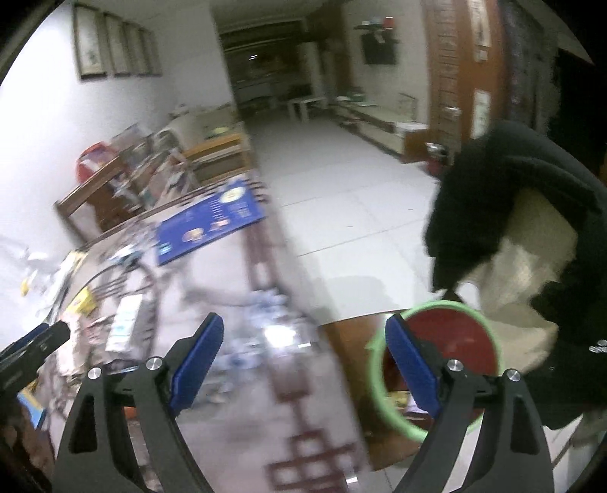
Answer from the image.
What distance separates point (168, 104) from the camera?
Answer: Its depth is about 2147 millimetres.
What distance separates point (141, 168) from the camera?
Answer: Its depth is about 1103 millimetres.
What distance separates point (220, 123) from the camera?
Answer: Its depth is about 2765 millimetres.
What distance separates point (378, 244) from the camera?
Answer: Its depth is about 1402 millimetres.
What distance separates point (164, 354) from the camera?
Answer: Its depth is about 286 millimetres.
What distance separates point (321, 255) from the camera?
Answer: Its depth is about 1410 millimetres.
